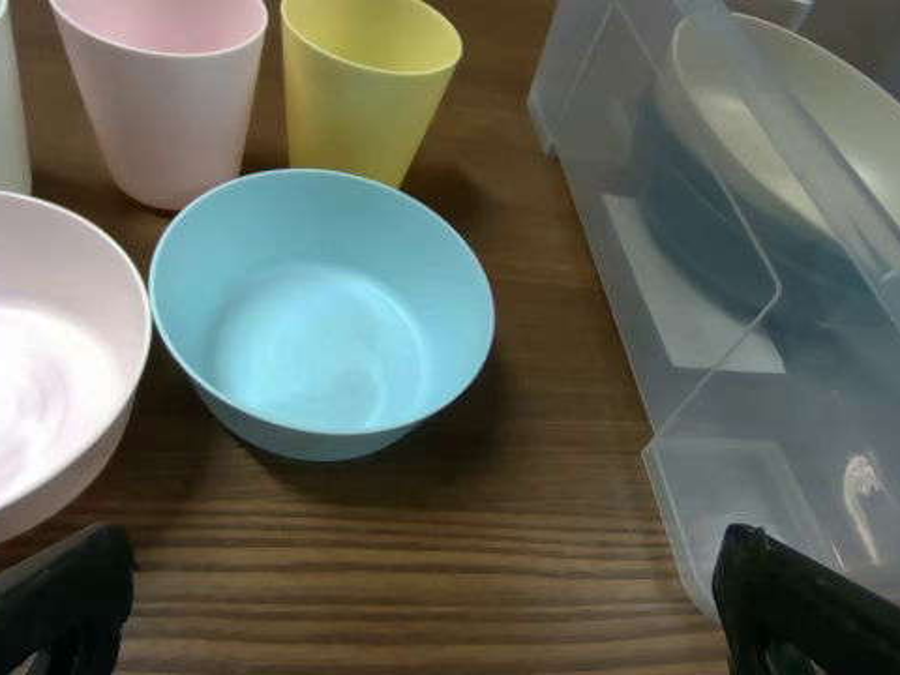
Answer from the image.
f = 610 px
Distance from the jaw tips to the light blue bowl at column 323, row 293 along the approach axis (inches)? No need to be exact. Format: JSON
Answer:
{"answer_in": 7}
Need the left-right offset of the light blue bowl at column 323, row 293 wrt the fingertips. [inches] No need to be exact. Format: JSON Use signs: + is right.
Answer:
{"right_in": -2}
